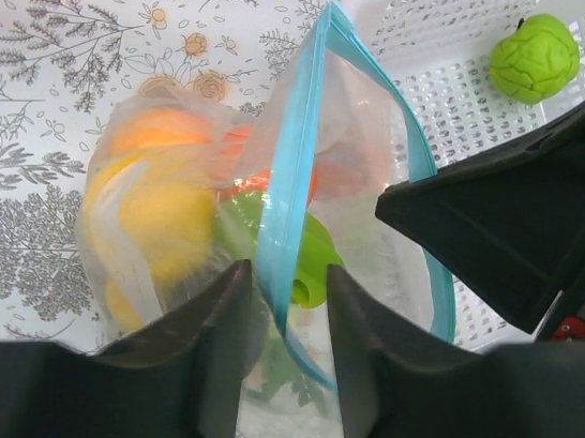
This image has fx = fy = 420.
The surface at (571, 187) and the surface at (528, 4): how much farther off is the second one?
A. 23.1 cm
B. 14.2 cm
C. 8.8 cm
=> A
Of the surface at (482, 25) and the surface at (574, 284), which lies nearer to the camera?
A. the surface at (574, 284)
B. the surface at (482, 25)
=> A
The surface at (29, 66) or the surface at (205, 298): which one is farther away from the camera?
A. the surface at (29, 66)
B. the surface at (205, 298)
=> A
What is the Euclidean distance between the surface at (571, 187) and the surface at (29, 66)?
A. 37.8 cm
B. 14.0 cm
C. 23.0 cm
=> A
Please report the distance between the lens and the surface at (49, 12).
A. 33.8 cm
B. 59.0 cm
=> A
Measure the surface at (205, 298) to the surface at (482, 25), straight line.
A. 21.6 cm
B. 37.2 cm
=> B
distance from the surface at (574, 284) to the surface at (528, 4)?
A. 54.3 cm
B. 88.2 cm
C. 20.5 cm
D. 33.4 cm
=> D
